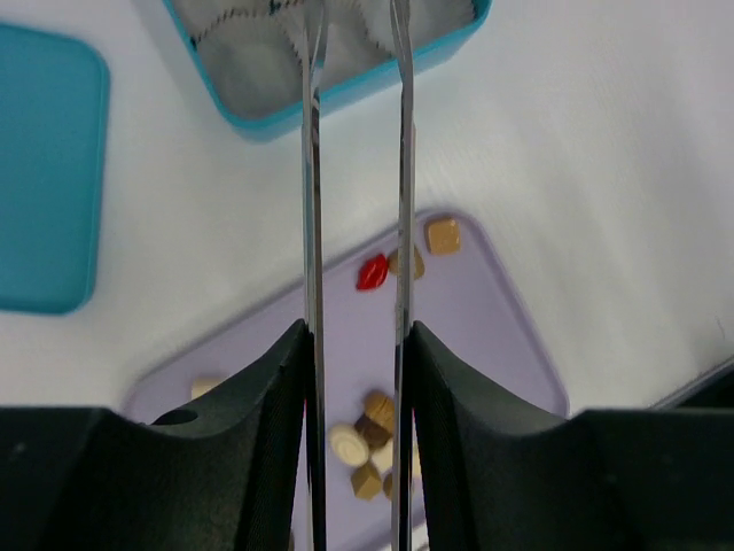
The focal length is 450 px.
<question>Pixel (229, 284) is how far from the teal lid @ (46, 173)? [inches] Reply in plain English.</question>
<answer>Close to 5.6 in.</answer>
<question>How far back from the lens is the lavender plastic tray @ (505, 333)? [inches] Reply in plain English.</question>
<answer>14.3 in or so.</answer>
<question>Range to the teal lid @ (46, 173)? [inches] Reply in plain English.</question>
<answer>Approximately 11.9 in.</answer>
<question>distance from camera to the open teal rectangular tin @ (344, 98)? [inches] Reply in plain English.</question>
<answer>That's 11.6 in.</answer>
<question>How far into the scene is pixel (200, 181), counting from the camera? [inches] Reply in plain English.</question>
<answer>That's 12.5 in.</answer>
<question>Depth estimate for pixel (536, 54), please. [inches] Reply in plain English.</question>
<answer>Roughly 13.3 in from the viewpoint.</answer>
